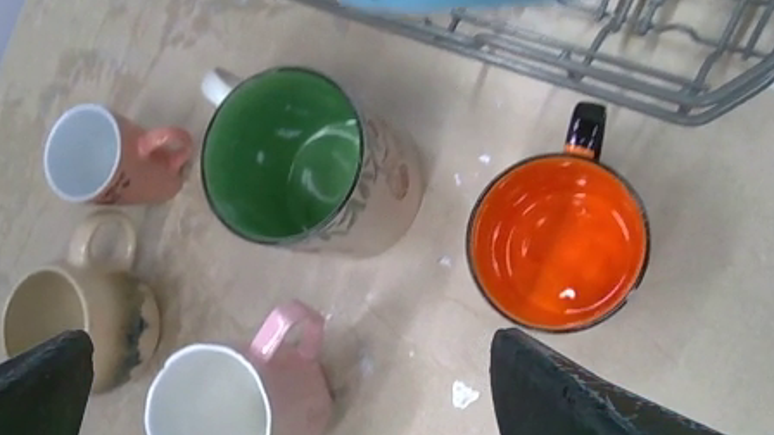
In image terms, the vertical direction the pink cup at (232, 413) must move to reach the orange mug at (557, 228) is up.
Which way the pink cup moves to reach the orange mug, left or right in the image: right.
